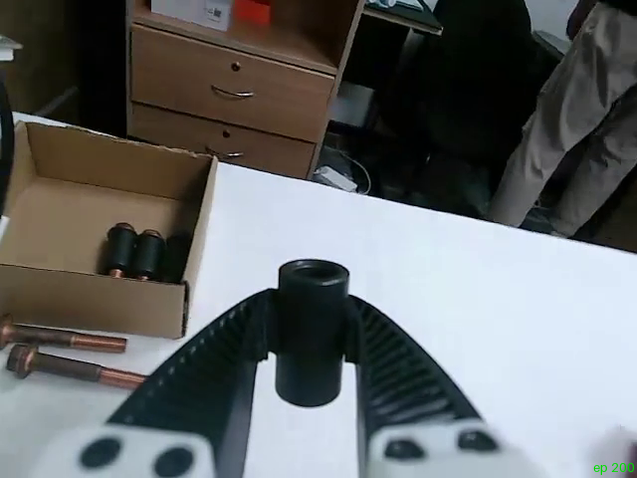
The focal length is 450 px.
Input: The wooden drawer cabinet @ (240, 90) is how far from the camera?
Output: Looks like 95 cm.
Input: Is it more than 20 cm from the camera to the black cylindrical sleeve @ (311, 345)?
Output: Nope
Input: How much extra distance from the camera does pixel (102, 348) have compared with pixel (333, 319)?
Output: My estimate is 14 cm.
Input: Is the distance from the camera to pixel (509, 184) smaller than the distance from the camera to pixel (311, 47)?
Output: Nope
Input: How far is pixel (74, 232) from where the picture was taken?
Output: Depth: 33 cm.
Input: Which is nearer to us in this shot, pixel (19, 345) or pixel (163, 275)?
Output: Pixel (19, 345) is nearer.
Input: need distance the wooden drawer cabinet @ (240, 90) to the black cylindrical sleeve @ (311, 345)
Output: 90 cm or so.
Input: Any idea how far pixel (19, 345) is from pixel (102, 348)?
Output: Just about 4 cm.
